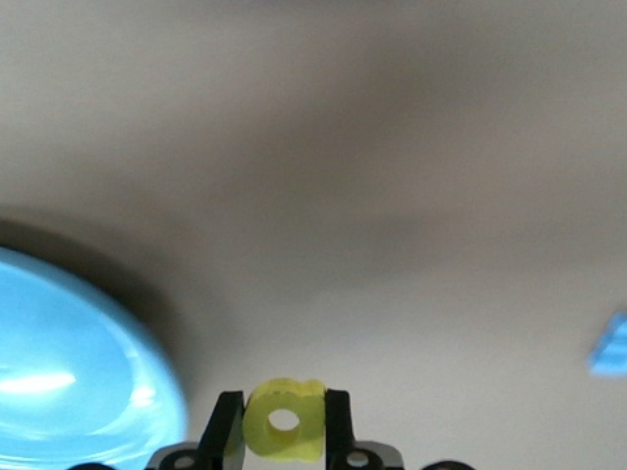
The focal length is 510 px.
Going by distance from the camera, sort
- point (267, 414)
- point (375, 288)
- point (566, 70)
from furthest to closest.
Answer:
point (375, 288)
point (566, 70)
point (267, 414)

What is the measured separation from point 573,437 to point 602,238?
158 mm

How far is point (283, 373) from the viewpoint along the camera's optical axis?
0.907 ft

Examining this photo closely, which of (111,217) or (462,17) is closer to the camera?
(462,17)

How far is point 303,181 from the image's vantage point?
208 mm

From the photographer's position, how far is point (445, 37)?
0.577ft

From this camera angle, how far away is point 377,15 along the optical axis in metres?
0.171

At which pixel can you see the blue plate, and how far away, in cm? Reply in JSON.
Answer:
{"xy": [8, 367], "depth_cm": 26.3}

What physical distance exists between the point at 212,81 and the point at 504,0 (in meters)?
0.105

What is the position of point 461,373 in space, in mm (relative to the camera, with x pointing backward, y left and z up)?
(-279, -81, -76)

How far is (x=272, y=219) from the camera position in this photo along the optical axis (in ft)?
0.718

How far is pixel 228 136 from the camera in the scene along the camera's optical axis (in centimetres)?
19.6

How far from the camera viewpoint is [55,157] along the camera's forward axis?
200 millimetres

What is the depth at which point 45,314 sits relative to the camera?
241 mm

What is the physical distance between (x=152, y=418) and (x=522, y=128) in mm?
232

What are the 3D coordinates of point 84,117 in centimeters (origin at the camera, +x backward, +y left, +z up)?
(-19.1, 8.7, 4.5)

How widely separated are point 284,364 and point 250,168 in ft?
0.387

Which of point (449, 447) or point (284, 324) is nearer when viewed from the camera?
point (284, 324)
